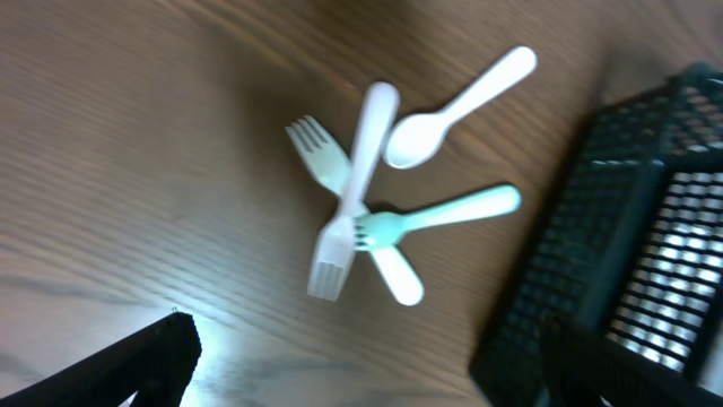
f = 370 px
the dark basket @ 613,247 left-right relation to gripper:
right
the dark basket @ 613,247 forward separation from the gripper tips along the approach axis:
12.8 centimetres
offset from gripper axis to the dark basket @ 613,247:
right by 16.2 centimetres, down by 5.6 centimetres
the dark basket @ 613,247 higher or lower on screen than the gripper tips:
higher
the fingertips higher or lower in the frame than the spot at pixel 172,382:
higher
